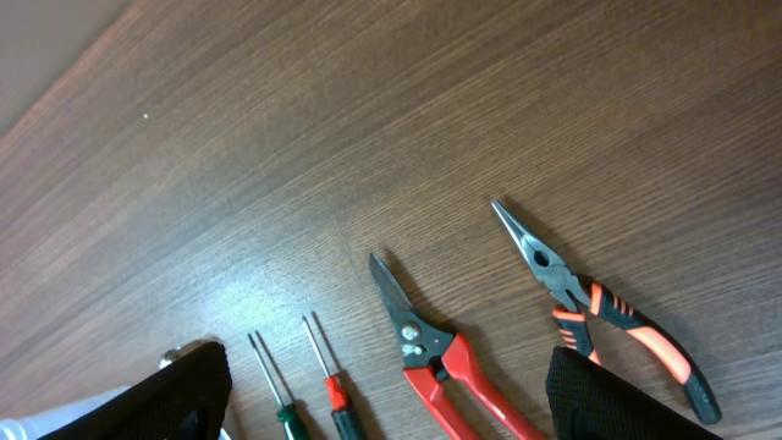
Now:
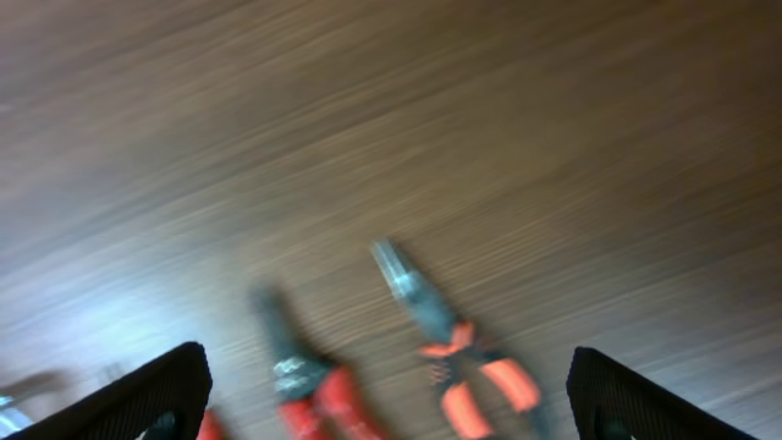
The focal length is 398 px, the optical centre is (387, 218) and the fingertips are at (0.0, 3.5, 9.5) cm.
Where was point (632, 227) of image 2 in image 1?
out of view
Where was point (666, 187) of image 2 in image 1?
out of view
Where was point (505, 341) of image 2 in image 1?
[640, 308]
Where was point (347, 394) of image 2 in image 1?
[469, 362]
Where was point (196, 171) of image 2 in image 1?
[309, 149]
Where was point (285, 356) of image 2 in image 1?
[405, 323]
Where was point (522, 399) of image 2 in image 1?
[677, 370]
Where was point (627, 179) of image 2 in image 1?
out of view
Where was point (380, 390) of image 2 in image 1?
[505, 358]
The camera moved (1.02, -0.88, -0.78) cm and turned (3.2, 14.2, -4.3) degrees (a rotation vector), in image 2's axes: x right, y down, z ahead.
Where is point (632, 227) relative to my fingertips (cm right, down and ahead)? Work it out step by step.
Match in image 1: out of view, so can't triangulate
Depth by eye ≈ 26.1 cm
Right of the camera = (x − centre x) × depth / focal length = (632 − 387) × 26.1 / 398 = 16.1 cm
Down from the camera = (y − centre y) × depth / focal length = (227 − 218) × 26.1 / 398 = 0.6 cm
From the fingertips = (right, down, depth) − fingertips = (16.1, 0.6, 26.1) − (0.0, 3.5, 9.5) = (16.1, -2.9, 16.6) cm
Between the fingers? no
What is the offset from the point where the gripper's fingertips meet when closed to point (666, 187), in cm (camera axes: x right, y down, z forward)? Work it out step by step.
Match in image 1: out of view, so can't triangulate
Depth by eye ≈ 26.0 cm
Right of the camera ≈ 18.5 cm
Down from the camera ≈ -2.0 cm
From the fingertips = (right, down, depth) − fingertips = (18.5, -2.0, 26.0) − (0.0, 3.5, 9.5) = (18.5, -5.5, 16.5) cm
Between the fingers? no
